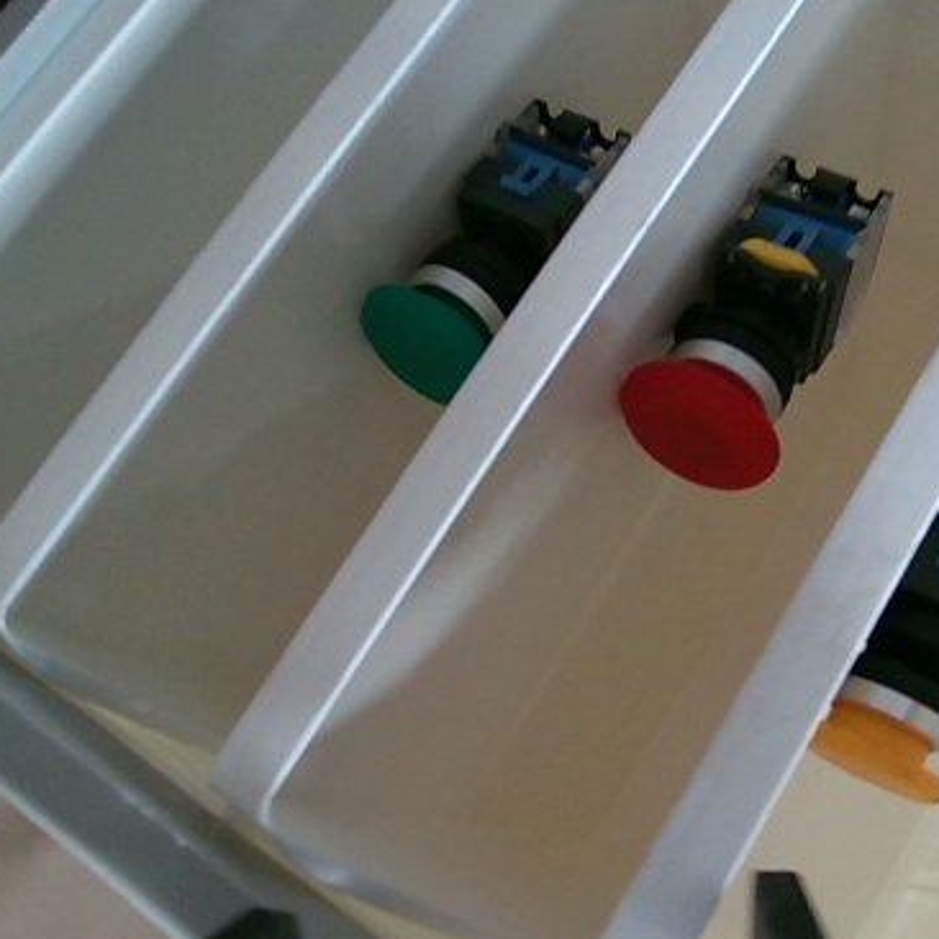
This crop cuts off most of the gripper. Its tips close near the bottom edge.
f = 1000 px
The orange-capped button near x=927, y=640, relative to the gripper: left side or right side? right
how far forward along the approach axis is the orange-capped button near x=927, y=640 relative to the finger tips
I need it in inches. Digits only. 1.5
